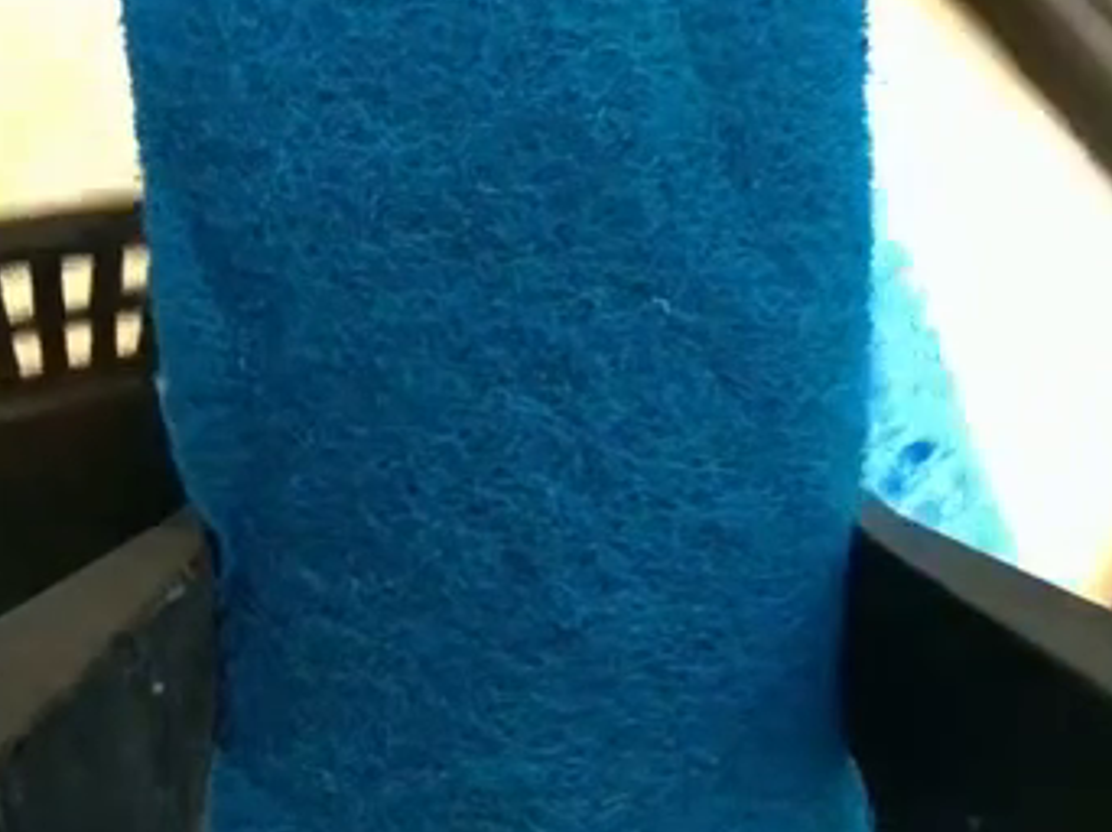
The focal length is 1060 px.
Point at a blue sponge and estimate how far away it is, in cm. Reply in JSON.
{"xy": [495, 417], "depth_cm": 8.4}
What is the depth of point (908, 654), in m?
0.09
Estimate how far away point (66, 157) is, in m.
0.17
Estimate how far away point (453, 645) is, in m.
0.09
